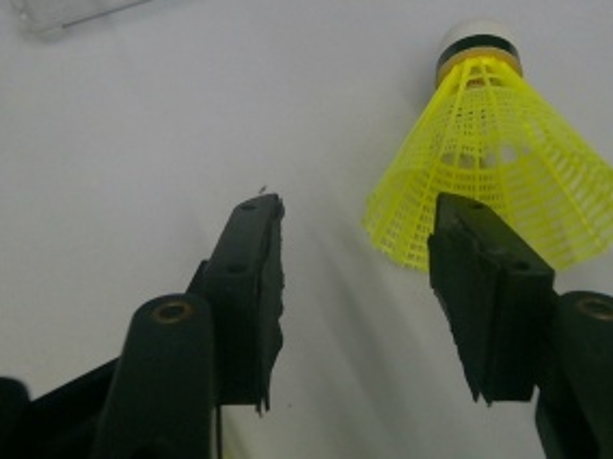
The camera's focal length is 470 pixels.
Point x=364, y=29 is 0 in above the work surface.
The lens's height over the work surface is 6 in.
